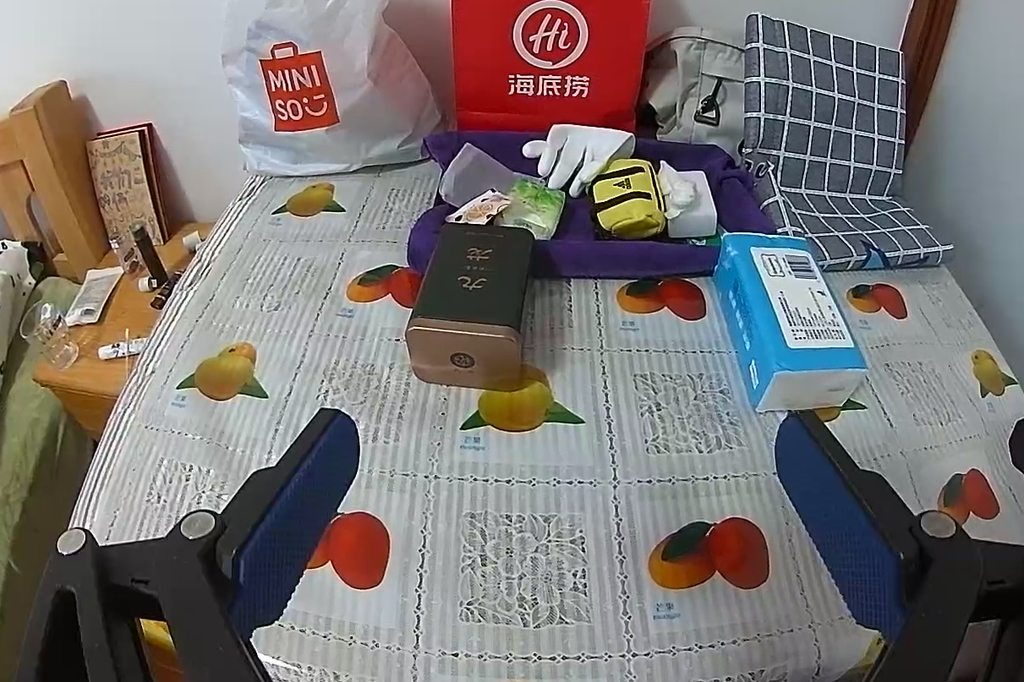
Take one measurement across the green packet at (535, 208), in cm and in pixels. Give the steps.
Physical span ~ 5.1 cm
Edges: (510, 199), (559, 218)
Span in pixels = sqrt((559 - 510)**2 + (218 - 199)**2) = 53 px
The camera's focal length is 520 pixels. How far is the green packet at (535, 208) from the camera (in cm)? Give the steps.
Depth = focal length * physical span / span in pixels = 520 * 5.1 / 53 = 50.0 cm
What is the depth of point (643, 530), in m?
0.305
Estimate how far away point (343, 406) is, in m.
0.352
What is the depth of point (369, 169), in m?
0.588
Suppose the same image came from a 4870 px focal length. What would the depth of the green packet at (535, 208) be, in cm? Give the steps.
Depth = focal length * physical span / span in pixels = 4870 * 5.1 / 53 = 468.6 cm
